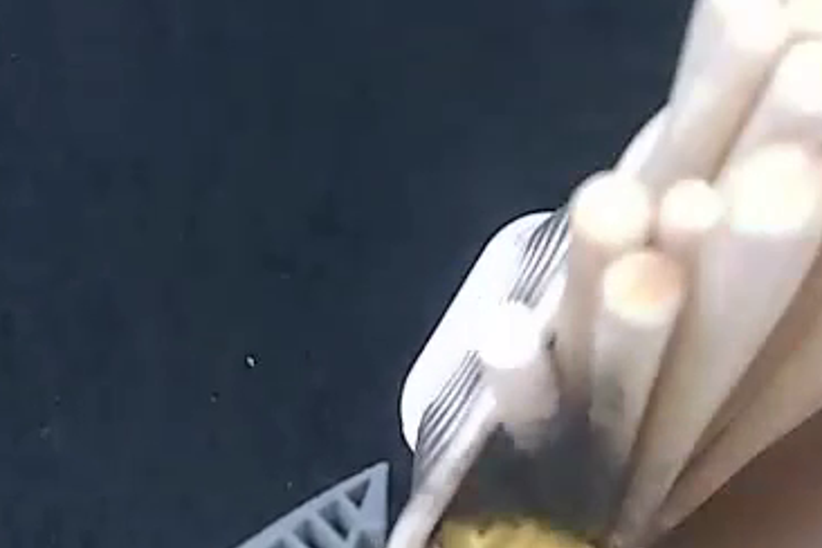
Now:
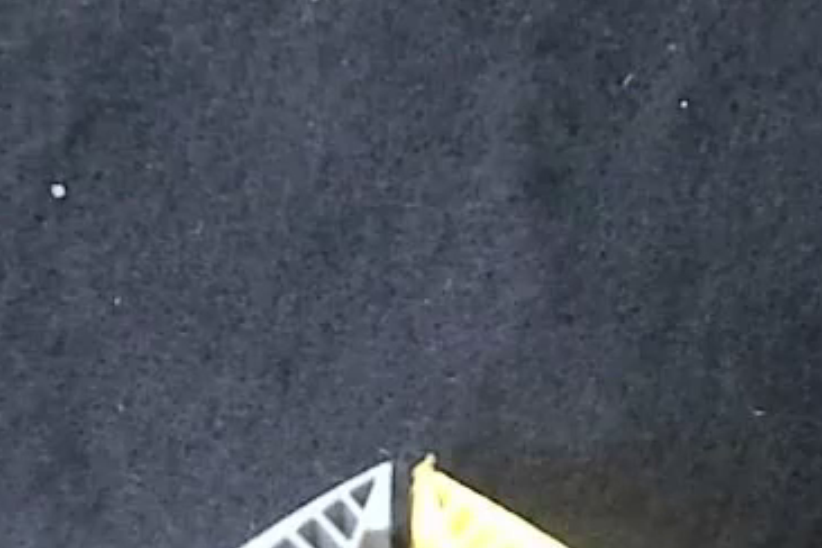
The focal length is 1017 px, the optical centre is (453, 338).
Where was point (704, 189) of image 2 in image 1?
out of view
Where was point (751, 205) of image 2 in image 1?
out of view
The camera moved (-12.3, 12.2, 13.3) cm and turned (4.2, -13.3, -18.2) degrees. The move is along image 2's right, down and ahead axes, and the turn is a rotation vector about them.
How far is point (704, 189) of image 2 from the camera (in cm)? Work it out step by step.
Match in image 1: out of view, so can't triangulate
Depth ≈ 13.6 cm
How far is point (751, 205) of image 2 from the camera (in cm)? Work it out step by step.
Match in image 1: out of view, so can't triangulate
Depth ≈ 13.5 cm
